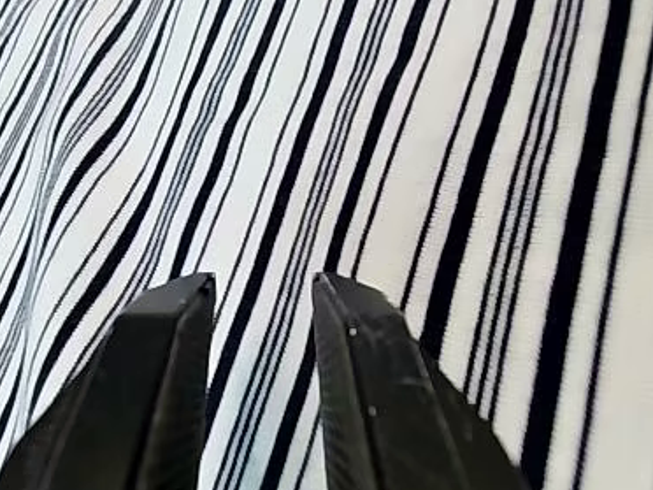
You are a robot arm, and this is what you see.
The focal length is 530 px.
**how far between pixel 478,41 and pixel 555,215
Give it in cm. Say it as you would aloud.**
Five centimetres

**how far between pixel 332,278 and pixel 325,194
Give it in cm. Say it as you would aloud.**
Six centimetres

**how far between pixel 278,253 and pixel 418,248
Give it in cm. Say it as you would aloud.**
Four centimetres

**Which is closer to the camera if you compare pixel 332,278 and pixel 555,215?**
Pixel 332,278

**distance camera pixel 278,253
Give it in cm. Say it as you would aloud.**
Fifteen centimetres

